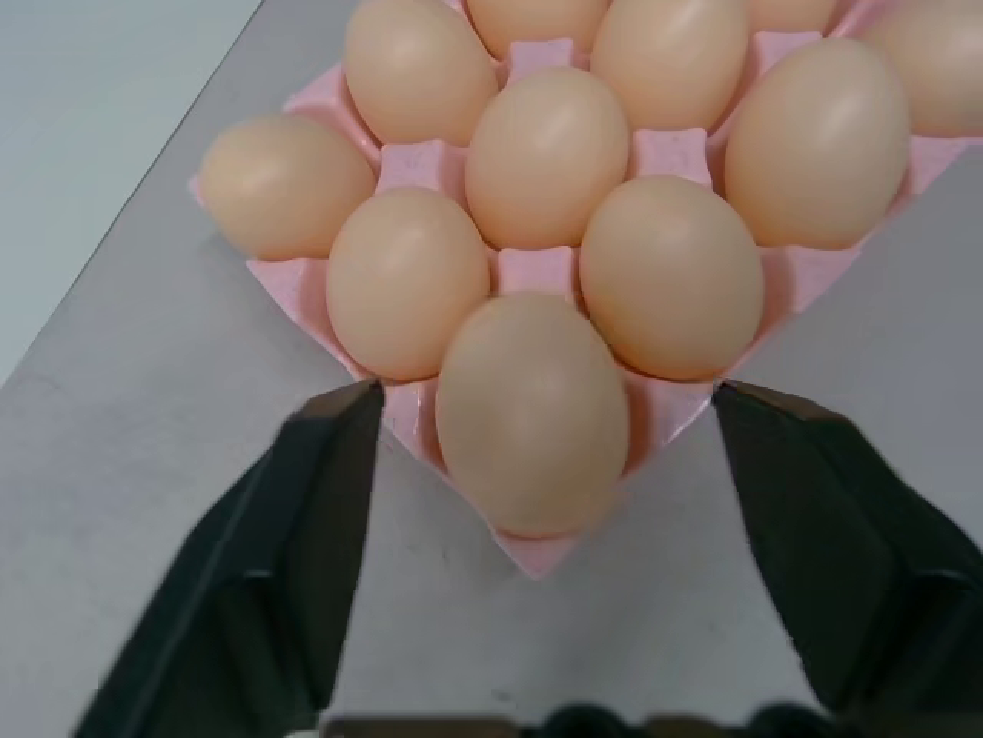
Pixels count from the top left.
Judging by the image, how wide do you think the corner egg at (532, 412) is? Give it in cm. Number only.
3.6
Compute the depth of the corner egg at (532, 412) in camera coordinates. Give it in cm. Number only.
10.2
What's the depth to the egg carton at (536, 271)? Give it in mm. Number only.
133
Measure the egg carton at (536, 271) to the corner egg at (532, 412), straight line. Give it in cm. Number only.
4.2
